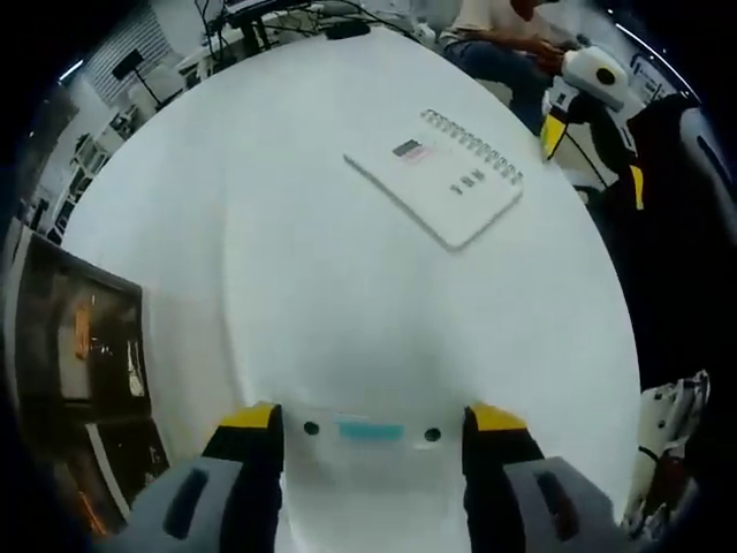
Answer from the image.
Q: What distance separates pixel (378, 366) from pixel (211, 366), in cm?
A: I get 11.3 cm.
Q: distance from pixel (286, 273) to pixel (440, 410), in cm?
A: My estimate is 12.3 cm.
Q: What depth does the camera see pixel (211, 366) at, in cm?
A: Its depth is about 13.2 cm.
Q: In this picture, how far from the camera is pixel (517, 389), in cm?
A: I'd estimate 12.0 cm.
